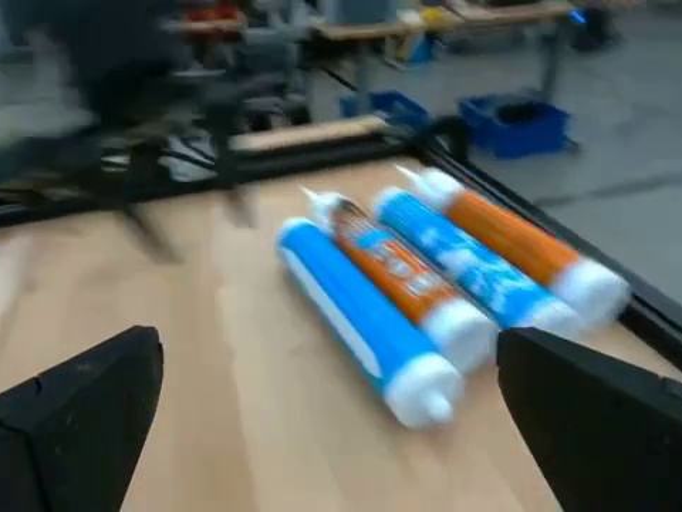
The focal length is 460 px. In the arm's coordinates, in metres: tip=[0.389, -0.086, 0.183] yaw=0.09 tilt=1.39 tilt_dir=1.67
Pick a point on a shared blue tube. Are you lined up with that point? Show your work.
Shared blue tube: pixel (417, 381)
Spot straight below the gripper: below the picture
Gap right in the picture ≈ 0.059 m
Gap up in the picture ≈ 0.119 m
Picture right, in the arm's axes = (cos(yaw), sin(yaw)) = (cos(0.09), sin(0.09)) = (0.996, 0.090)
Picture up, in the arm's axes = (-sin(yaw), cos(yaw)) = (-0.090, 0.996)
Move = gap right × picture right + gap up × picture up = 0.059 × (0.996, 0.090) + 0.119 × (-0.090, 0.996) = (0.048, 0.124) m
Goal = tip + move = (0.389, -0.086) + (0.048, 0.124) = (0.437, 0.038) m
Length of the move = √(0.048² + 0.124²) = 0.133 m
Lined up (within 0.02 m)? 0.133 ≥ 0.02, so no
